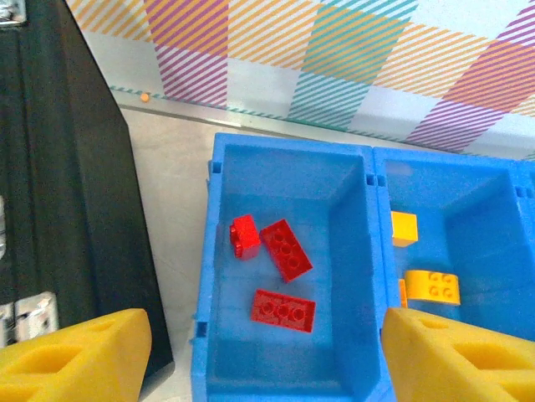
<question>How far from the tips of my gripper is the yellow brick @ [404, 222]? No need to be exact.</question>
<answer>Distance from the claw tips to the yellow brick @ [404, 222] is estimated at 328 mm.</answer>
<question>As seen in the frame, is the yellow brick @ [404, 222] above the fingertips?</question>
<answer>Yes.</answer>
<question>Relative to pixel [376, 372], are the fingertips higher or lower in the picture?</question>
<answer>The fingertips are higher in the picture.</answer>
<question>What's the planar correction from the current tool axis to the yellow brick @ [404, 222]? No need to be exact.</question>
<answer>Aligning the claw with the yellow brick @ [404, 222] in the gripper's frame takes 163 mm right and 114 mm down.</answer>
